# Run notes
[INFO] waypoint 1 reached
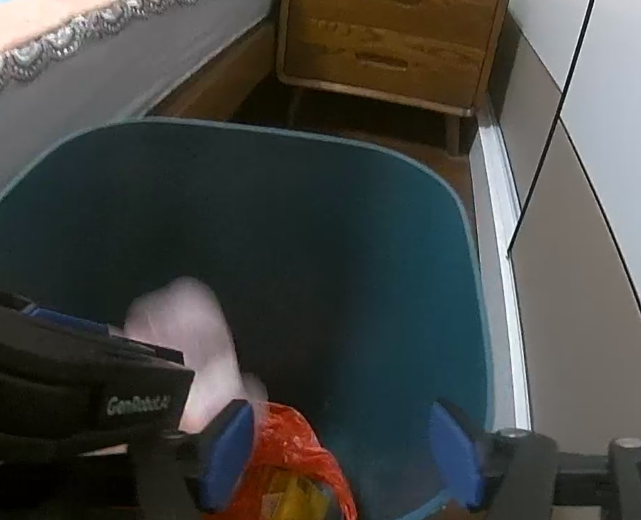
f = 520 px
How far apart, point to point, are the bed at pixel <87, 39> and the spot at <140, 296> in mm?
About 300 mm
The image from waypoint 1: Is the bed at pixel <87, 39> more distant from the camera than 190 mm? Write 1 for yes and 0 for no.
1
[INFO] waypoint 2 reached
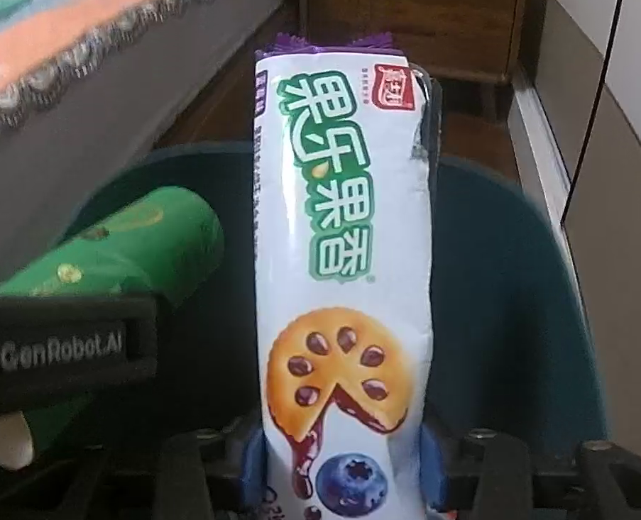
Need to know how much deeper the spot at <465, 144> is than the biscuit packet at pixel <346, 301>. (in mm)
About 993 mm
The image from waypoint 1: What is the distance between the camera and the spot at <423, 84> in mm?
About 1147 mm
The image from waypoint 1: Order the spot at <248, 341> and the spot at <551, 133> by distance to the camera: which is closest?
The spot at <248, 341>
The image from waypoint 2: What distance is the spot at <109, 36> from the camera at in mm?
About 452 mm
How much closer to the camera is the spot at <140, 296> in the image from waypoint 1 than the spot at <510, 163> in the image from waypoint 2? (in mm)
710 mm
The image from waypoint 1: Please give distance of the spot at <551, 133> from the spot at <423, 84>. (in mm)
About 524 mm
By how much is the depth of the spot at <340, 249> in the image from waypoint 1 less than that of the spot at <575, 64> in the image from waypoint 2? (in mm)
427 mm
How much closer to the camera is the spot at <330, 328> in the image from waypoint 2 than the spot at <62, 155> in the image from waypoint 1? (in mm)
145 mm
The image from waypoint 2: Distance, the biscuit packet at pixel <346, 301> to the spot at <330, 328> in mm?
About 7 mm
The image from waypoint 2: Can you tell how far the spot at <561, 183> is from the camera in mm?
About 811 mm
